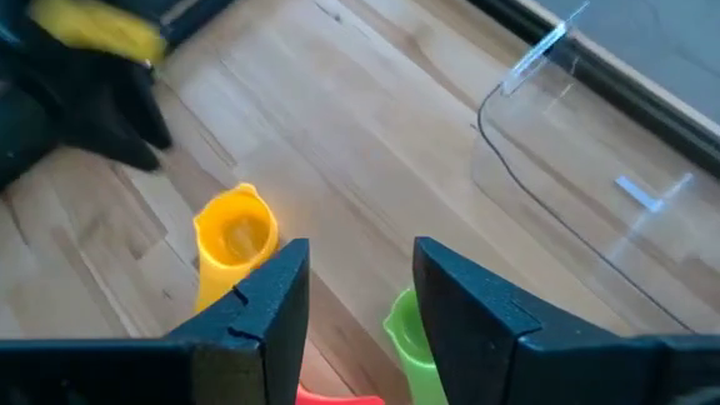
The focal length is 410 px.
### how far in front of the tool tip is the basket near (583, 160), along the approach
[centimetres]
Roughly 26.3 centimetres.

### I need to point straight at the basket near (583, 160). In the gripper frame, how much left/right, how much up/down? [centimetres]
The gripper should go 22.5 centimetres to the right and 5.5 centimetres down.

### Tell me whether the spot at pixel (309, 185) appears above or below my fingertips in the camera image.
In the camera image, the spot at pixel (309, 185) is above the fingertips.

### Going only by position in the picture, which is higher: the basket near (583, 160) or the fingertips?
The basket near (583, 160) is higher in the picture.

